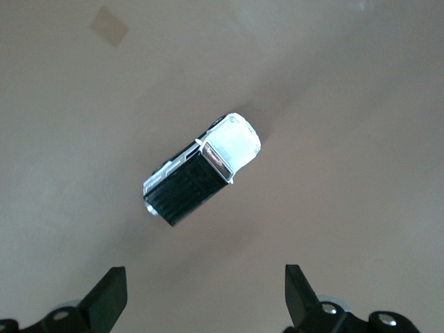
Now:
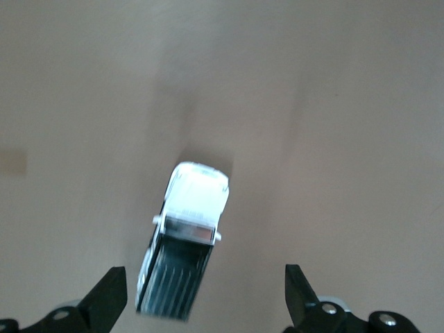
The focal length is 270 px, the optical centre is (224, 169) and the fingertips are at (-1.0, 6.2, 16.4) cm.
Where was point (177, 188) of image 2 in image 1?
[226, 128]
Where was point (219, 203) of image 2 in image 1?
[246, 158]
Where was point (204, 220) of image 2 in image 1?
[228, 163]
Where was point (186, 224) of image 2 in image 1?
[217, 157]
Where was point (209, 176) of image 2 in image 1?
[251, 134]
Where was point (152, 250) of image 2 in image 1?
[181, 160]
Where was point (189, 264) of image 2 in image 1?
[202, 186]
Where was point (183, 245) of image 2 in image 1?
[208, 170]
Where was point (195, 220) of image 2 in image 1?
[223, 159]
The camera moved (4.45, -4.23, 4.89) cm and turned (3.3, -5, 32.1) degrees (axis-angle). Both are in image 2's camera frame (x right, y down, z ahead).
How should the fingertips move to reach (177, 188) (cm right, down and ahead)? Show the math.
Match in image 1: (226, 128)
Lens distortion: small
Without the rotation = (226, 128) rotated by (-3.3, 5, -32.1) degrees = (231, 142)
Disparity in x = 231 - 177 = 54 px
Pixels from centre = 231 - 224 = 7 px
Depth = (focal length * move right - pixels from centre * move ahead) / disparity = (270 * 4.45 - 7 * 4.89) / 54 = (1201.5 - 34.23) / 54 = 1167.27 / 54 = 21.6 cm
Right of the camera = (x - centre x) * depth / focal length = (177 - 224) * 21.6 / 270 = -3.8 cm
Down from the camera = (y - centre y) * depth / focal length = (188 - 169) * 21.6 / 270 = 1.5 cm
Offset = (right, down, depth) - fingertips = (-3.8, 1.5, 21.6) - (-1.0, 6.2, 16.4) = (-2.8, -4.7, 5.2) cm
Would closing now pinch that exact spot? no
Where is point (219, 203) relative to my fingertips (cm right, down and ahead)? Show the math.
Match in image 1: (246, 158)
Lens distortion: small
Without the rotation = (246, 158) rotated by (-3.3, 5, -32.1) degrees = (264, 156)
Disparity in y = 156 - 203 = -47 px
Pixels from centre = 156 - 169 = -13 px
Depth = (focal length * move down - pixels from centre * move ahead) / disparity = (270 * (-4.23) - (-13) * 4.89) / (-47) = (-1142.1 - (-63.57)) / (-47) = -1078.53 / (-47) = 22.9 cm
Right of the camera = (x - centre x) * depth / focal length = (219 - 224) * 22.9 / 270 = -0.4 cm
Down from the camera = (y - centre y) * depth / focal length = (203 - 169) * 22.9 / 270 = 2.9 cm
Offset = (right, down, depth) - fingertips = (-0.4, 2.9, 22.9) - (-1.0, 6.2, 16.4) = (0.6, -3.3, 6.5) cm
Would closing now pinch that exact spot? no
